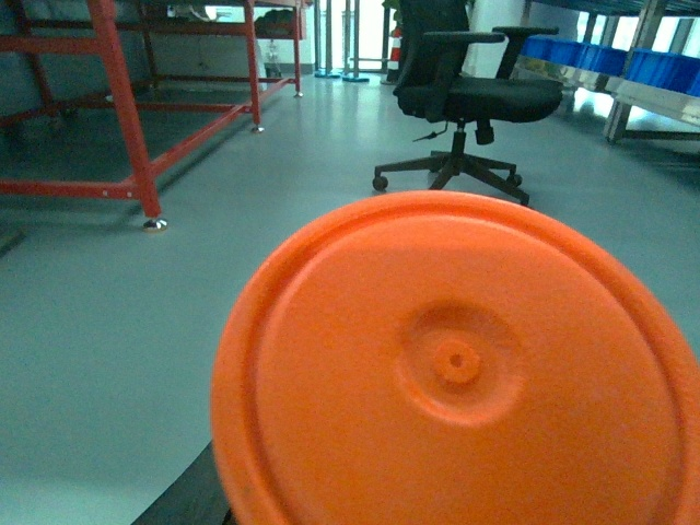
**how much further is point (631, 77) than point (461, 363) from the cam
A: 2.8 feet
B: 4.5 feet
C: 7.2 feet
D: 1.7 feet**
C

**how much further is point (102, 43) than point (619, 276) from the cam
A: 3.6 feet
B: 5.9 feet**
A

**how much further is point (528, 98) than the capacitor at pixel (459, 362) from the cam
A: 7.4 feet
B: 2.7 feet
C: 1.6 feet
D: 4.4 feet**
D

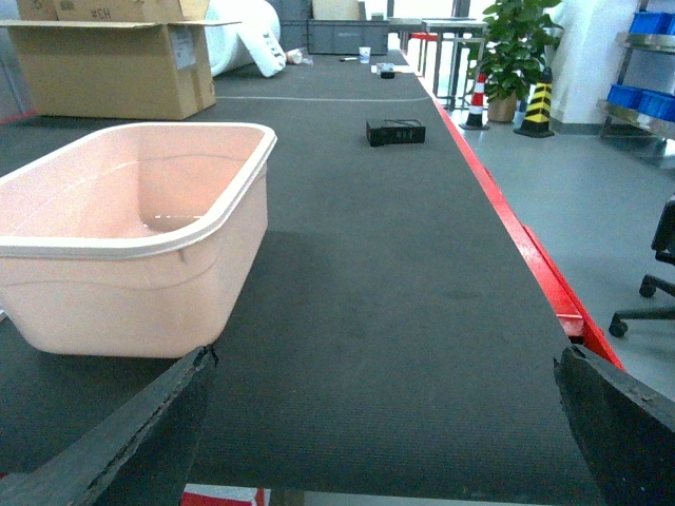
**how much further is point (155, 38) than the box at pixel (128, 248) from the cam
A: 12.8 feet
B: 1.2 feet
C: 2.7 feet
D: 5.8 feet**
C

